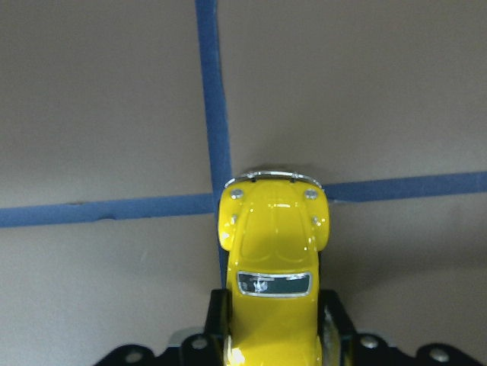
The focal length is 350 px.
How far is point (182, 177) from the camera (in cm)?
17.3
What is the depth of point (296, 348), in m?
0.13
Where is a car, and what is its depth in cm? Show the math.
Position in the image: (272, 213)
Edges: (227, 268), (319, 268)
Size in the image = 319 - 227 = 92 px
True size ~ 3.7 cm
Distance = focal length * true size / size in the image = 350 * 3.7 / 92 = 14.1 cm
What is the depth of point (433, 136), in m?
0.16
